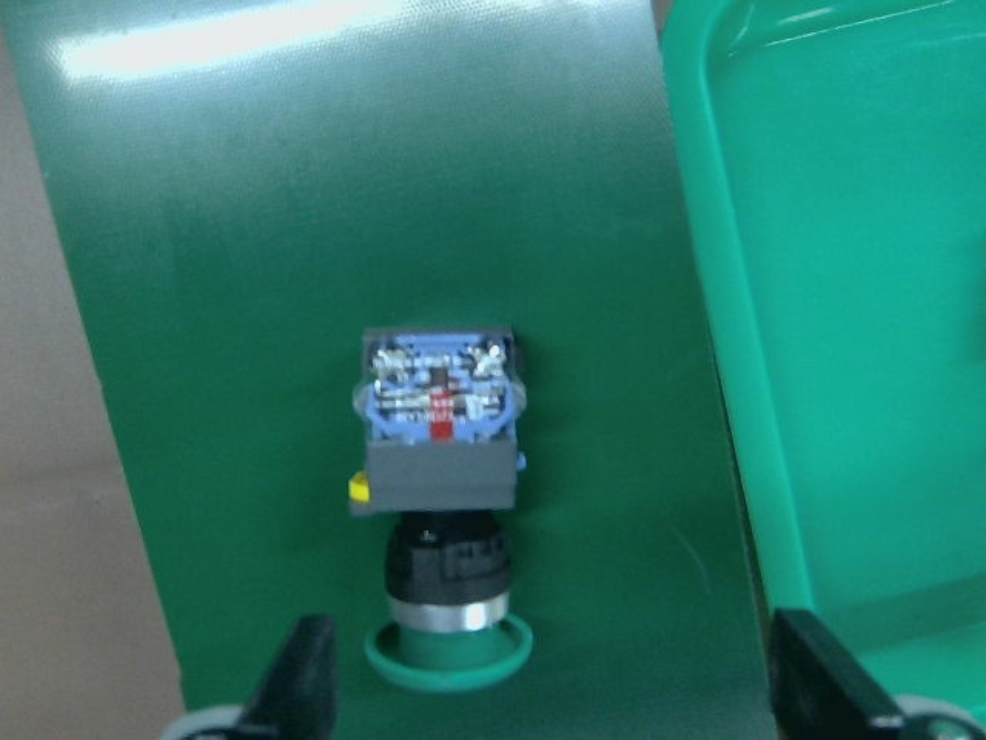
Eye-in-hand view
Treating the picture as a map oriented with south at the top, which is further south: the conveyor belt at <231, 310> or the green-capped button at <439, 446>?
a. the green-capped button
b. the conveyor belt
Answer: b.
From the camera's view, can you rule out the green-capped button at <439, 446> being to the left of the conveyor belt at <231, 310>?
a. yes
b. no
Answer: a.
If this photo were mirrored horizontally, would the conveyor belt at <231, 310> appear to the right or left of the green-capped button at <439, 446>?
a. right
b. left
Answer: a.
